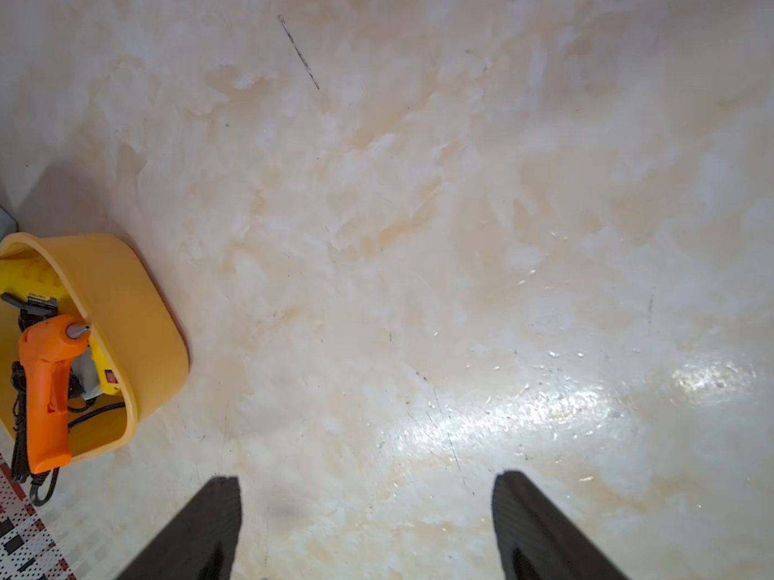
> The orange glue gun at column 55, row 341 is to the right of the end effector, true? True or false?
false
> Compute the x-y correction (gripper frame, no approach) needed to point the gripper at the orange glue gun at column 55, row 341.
22.8 centimeters to the left, 6.4 centimeters down
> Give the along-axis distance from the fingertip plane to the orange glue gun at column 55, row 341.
16.7 centimeters
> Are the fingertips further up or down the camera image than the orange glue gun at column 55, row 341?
down
